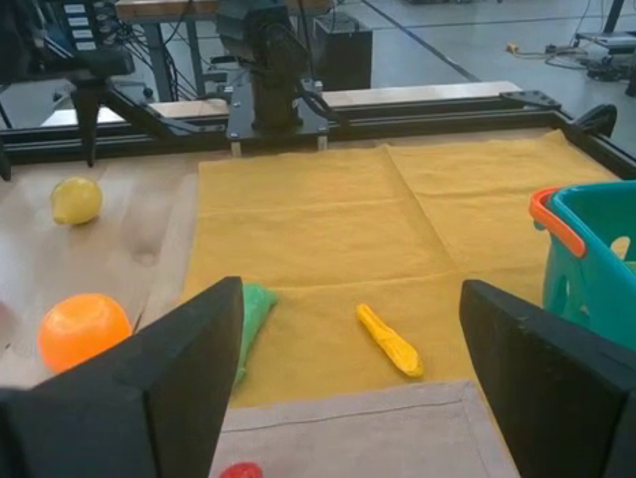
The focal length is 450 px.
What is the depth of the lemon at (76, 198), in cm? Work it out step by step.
True size ≈ 4.3 cm
Edges: (76, 178), (76, 224)
Size in pixels = 224 - 178 = 46 px
Distance from the camera = focal length · true size / size in pixels = 450 · 4.3 / 46 = 42.1 cm
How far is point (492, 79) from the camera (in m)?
3.038
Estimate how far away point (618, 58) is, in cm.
331.4
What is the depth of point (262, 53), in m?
0.493
